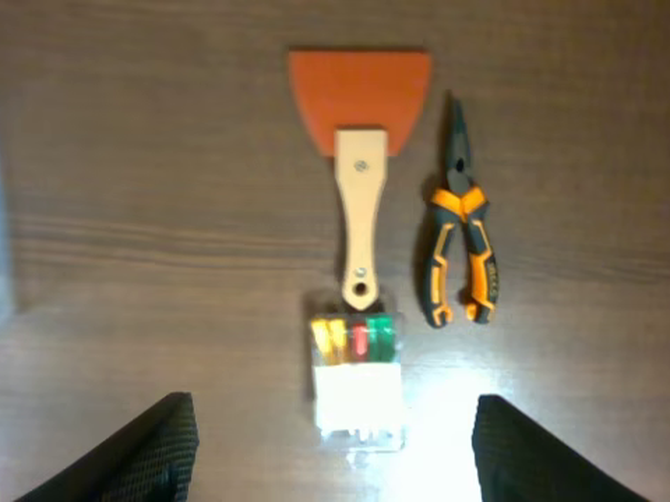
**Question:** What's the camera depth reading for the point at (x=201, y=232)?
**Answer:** The point at (x=201, y=232) is at a depth of 33.5 centimetres.

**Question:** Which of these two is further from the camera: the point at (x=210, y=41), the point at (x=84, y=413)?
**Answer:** From the camera's viewpoint, the farther of the point at (x=210, y=41) and the point at (x=84, y=413) is the point at (x=84, y=413).

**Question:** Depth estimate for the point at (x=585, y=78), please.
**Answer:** The camera is separated from the point at (x=585, y=78) by 32.9 centimetres.

